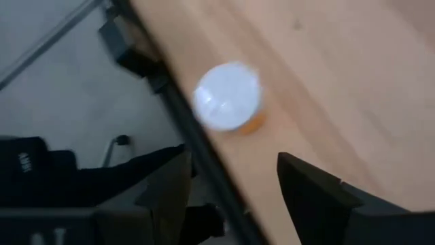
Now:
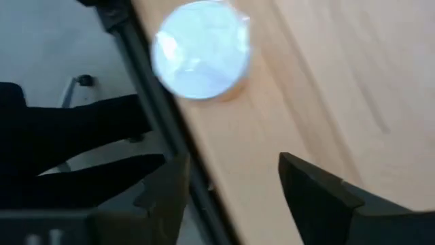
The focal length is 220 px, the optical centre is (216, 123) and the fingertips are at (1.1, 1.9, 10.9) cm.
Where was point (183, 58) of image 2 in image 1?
[214, 104]
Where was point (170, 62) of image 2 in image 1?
[206, 107]
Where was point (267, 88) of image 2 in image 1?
[282, 120]
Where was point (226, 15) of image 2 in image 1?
[242, 72]
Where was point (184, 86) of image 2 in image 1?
[216, 121]
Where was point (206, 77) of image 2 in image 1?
[231, 113]
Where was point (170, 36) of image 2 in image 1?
[205, 90]
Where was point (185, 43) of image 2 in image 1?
[216, 94]
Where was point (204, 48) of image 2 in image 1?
[228, 95]
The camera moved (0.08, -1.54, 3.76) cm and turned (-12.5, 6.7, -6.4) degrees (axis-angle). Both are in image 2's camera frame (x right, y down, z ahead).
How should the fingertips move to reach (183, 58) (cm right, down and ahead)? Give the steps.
Same point in image 1: (214, 104)
Lens distortion: small
Without the rotation = (214, 104) rotated by (12.5, -6.7, 6.4) degrees = (192, 52)
Parallax in x = 192 − 183 = 9 px, too small to triangulate
Depth ≈ 9.6 cm
Right of the camera = (x − centre x) × depth / focal length = (183 − 216) × 9.6 / 220 = -1.4 cm
Down from the camera = (y − centre y) × depth / focal length = (58 − 123) × 9.6 / 220 = -2.8 cm
From the fingertips = (right, down, depth) − fingertips = (-1.4, -2.8, 9.6) − (1.1, 1.9, 10.9) = (-2.5, -4.7, -1.3) cm
Between the fingers? no
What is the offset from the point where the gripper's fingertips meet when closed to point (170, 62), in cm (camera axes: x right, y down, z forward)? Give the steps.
Same point in image 1: (206, 107)
Lens distortion: small
Without the rotation = (206, 107) rotated by (12.5, -6.7, 6.4) degrees = (184, 54)
Parallax in x = 184 − 170 = 14 px
Pixels from centre = 184 − 216 = -32 px
Depth = (focal length × move right − pixels from centre × move ahead) / parallax = (220 × 0.08 − (-32) × 3.76) / 14 = (17.6 − (-120.32)) / 14 = 137.92 / 14 = 9.9 cm
Right of the camera = (x − centre x) × depth / focal length = (170 − 216) × 9.9 / 220 = -2.1 cm
Down from the camera = (y − centre y) × depth / focal length = (62 − 123) × 9.9 / 220 = -2.7 cm
From the fingertips = (right, down, depth) − fingertips = (-2.1, -2.7, 9.9) − (1.1, 1.9, 10.9) = (-3.2, -4.6, -1.0) cm
Between the fingers? no
